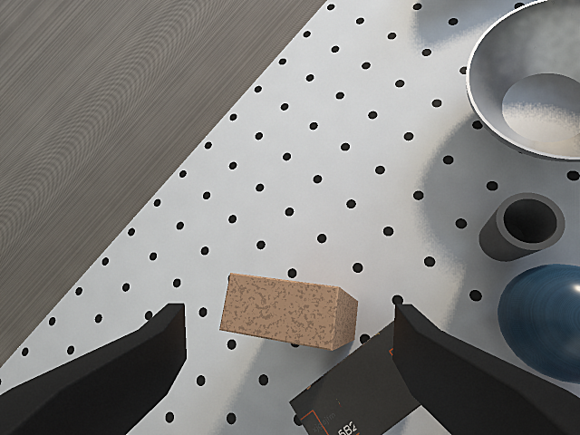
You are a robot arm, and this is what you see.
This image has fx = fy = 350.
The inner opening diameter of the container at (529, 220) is 2.8 centimetres.
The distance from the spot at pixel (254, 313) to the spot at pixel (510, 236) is 15.7 centimetres.
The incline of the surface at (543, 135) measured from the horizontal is 0°.
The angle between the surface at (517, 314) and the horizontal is 61°.
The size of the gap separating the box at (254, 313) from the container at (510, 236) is 9.7 centimetres.
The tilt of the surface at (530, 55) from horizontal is 42°.
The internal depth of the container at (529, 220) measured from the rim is 4.7 centimetres.
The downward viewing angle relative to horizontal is 67°.
